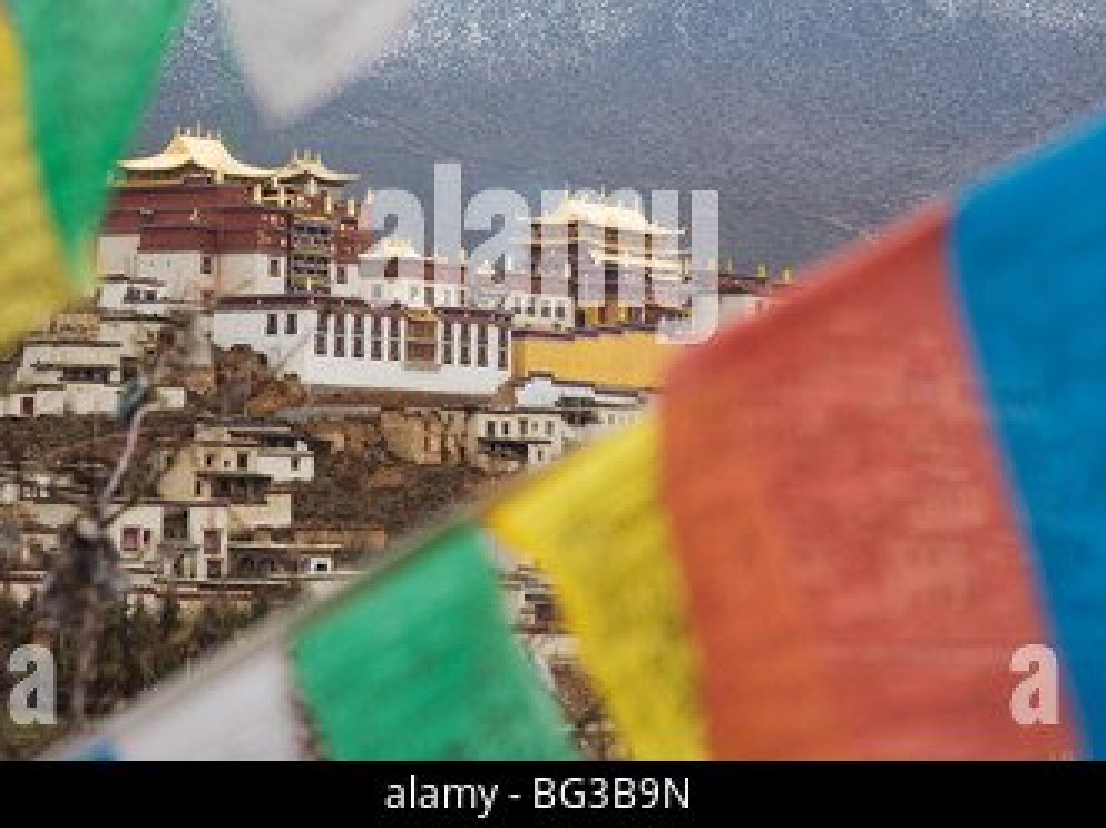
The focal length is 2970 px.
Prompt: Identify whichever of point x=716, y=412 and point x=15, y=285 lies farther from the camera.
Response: Looks like point x=15, y=285.

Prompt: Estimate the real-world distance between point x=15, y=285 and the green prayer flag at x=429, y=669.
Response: That's roughly 0.67 metres.

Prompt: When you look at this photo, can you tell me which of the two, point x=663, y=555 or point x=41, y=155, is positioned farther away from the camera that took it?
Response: Point x=41, y=155 is the more distant one.

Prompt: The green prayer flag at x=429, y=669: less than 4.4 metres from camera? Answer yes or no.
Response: Yes.

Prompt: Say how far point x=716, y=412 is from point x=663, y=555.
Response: ~0.14 metres

